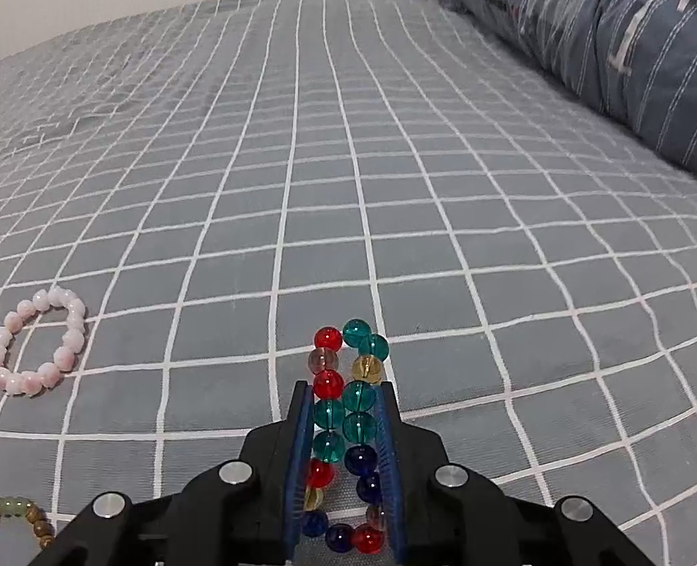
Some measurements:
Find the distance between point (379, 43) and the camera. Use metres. 0.599
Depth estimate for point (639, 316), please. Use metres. 0.181
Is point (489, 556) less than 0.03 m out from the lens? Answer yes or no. no
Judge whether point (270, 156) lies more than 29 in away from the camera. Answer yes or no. no
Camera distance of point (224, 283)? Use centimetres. 20.8
